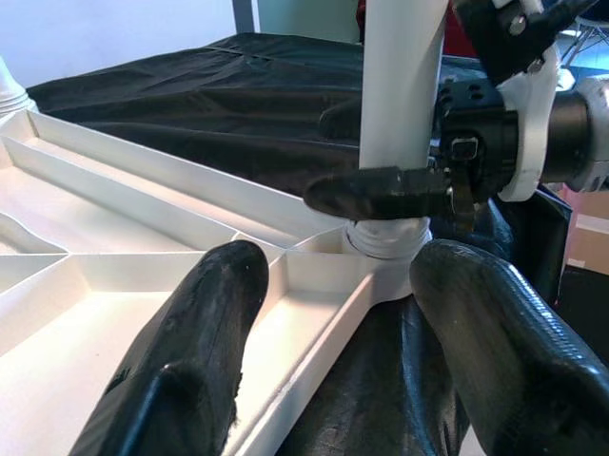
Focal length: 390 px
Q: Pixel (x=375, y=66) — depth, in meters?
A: 0.19 meters
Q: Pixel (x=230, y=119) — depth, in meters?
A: 0.47 meters
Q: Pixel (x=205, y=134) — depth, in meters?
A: 0.38 meters
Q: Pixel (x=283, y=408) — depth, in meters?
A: 0.16 meters
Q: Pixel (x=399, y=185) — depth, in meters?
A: 0.19 meters
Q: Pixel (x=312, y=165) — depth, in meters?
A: 0.35 meters
